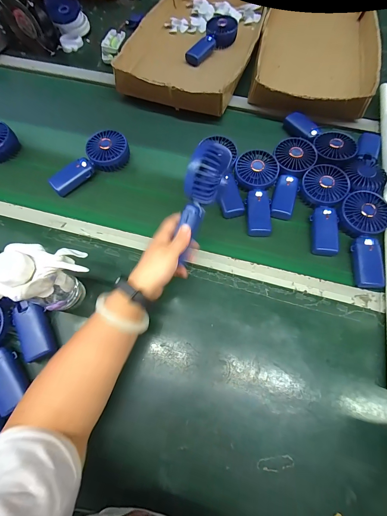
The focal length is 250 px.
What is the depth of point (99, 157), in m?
0.516
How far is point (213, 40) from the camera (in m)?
0.679
